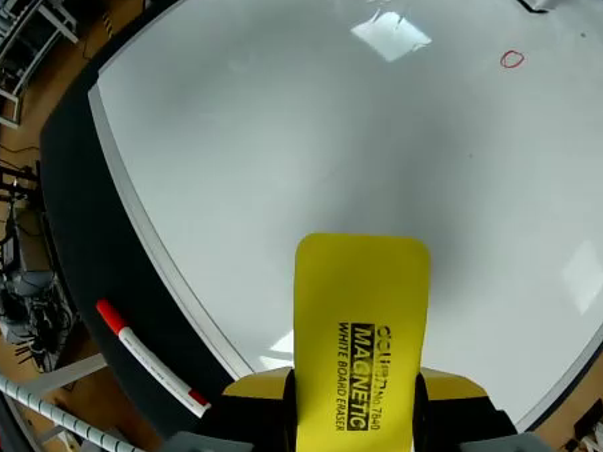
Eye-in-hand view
Relative to the camera, is pixel (494, 216) nearer than the eraser @ (360, 338)?
no

Relative to the camera, is pixel (590, 194) nearer than pixel (359, 347)?
no

Relative to the camera, is pixel (346, 371) nearer than pixel (331, 66)?
yes

Relative to the camera, is pixel (418, 396) nearer than pixel (199, 127)?
yes

need distance pixel (590, 194) to the eraser @ (360, 338)
Report lengths in cm.
around 25.2 centimeters

In the actual world, pixel (199, 127) is how far from pixel (494, 216) (cm)?
around 23.5 centimeters

